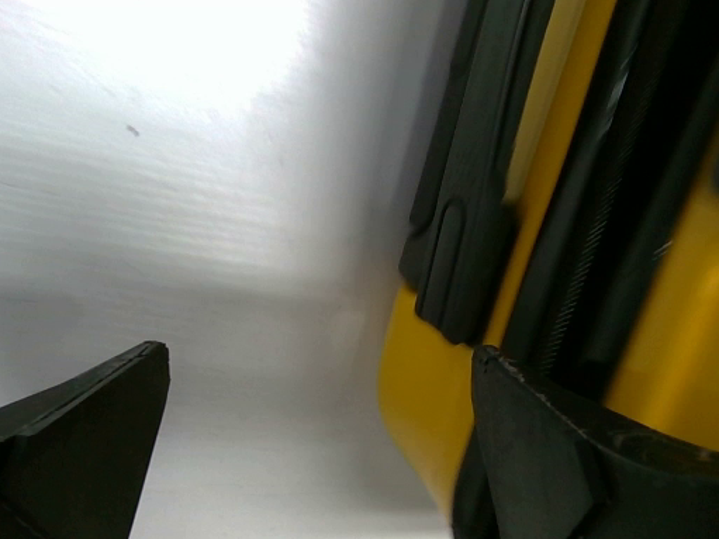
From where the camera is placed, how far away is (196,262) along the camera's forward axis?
228mm

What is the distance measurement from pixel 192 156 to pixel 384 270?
0.103 meters

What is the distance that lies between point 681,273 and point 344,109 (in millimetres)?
148

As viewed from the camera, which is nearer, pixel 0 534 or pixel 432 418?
pixel 0 534

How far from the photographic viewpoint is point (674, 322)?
0.432 feet

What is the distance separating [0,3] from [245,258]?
121mm

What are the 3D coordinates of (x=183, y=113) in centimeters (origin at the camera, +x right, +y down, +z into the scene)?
(-6.7, -5.9, 20.9)

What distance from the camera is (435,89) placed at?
249 millimetres

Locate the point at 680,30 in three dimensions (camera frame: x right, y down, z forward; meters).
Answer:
(0.076, -0.056, 0.135)

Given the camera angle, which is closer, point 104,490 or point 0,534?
point 0,534

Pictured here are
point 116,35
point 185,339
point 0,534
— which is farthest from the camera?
point 185,339

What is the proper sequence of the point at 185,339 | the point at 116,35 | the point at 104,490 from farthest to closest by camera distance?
the point at 185,339
the point at 116,35
the point at 104,490

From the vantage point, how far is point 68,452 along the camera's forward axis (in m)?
0.093

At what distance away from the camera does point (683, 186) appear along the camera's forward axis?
13.7 centimetres

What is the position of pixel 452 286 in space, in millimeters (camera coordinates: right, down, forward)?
(29, 6, 177)

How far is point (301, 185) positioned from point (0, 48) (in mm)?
116

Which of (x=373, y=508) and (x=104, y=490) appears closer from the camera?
(x=104, y=490)

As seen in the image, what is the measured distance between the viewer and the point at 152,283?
22.3cm

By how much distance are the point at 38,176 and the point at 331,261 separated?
12.2 cm

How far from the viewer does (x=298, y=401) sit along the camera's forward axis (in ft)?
0.881

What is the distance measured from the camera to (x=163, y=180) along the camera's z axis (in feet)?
0.699

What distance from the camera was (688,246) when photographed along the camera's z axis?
0.435 feet

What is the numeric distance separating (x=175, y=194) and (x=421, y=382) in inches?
4.72
